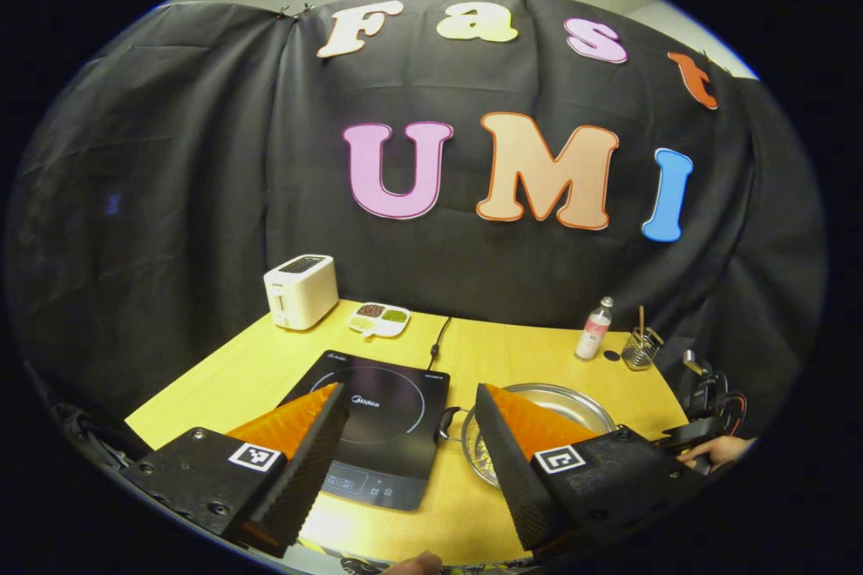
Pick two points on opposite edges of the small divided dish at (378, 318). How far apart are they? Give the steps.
Physical span: about 17.0 cm
Edges: (347, 320), (409, 320)
Span in pixels = 409 - 347 = 62 px
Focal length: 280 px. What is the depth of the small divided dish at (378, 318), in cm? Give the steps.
Depth = focal length * physical span / span in pixels = 280 * 17.0 / 62 = 76.8 cm
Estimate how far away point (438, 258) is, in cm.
75.4
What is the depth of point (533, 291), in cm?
71.3
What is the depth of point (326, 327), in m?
0.71
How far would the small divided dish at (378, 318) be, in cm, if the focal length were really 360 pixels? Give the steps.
Depth = focal length * physical span / span in pixels = 360 * 17.0 / 62 = 98.7 cm
